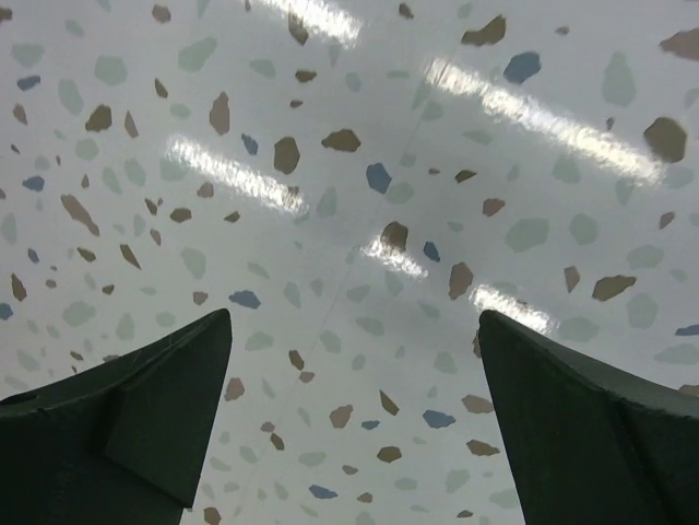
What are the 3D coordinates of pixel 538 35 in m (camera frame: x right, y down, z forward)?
(0.078, -0.101, 0.184)

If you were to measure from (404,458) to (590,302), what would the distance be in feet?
0.48

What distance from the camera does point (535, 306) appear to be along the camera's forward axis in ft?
0.73

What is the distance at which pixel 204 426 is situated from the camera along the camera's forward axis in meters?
0.12

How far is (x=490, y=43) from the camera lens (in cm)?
18.9

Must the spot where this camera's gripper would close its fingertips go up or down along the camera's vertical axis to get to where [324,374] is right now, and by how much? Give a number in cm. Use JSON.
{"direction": "down", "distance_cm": 4.6}

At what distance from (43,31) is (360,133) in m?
0.18

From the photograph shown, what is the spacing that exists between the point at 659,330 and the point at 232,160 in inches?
9.35

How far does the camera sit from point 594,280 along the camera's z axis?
0.21 m

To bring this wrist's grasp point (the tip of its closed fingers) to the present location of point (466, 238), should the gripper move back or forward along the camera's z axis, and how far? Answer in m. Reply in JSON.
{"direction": "forward", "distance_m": 0.069}

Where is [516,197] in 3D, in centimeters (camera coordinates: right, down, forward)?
(7.6, -3.5, 20.8)

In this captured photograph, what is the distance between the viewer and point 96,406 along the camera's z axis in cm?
7.3

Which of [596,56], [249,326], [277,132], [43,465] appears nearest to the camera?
[43,465]

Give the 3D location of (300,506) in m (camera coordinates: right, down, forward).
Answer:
(-0.041, 0.168, 0.301)

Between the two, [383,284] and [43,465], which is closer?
[43,465]

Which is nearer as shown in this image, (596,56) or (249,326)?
(596,56)

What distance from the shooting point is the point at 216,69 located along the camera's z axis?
0.22 metres

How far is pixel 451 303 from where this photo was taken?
231mm

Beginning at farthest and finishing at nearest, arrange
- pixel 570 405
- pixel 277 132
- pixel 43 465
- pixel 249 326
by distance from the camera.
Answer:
1. pixel 249 326
2. pixel 277 132
3. pixel 570 405
4. pixel 43 465

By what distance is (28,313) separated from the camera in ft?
0.96

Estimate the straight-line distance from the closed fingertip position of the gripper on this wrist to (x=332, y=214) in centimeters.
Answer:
9.3

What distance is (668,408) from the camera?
66mm

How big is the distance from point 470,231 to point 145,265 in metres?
0.19

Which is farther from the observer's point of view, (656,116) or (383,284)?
(383,284)

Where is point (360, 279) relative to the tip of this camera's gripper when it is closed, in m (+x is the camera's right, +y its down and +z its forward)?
(0.003, -0.012, 0.088)

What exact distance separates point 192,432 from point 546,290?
178mm

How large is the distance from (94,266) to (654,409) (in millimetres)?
296
